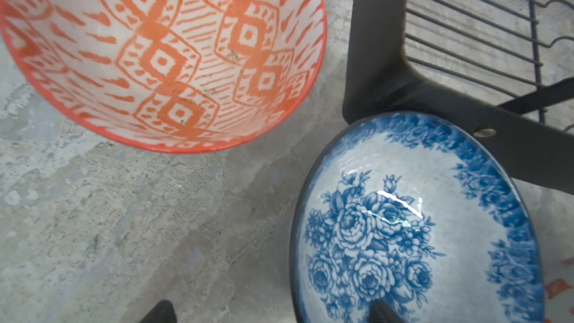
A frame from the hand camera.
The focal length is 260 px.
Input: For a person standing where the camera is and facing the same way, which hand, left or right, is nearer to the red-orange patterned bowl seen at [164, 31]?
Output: left
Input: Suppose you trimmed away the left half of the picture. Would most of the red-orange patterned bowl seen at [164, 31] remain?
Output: no
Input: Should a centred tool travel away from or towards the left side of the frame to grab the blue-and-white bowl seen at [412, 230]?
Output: away from
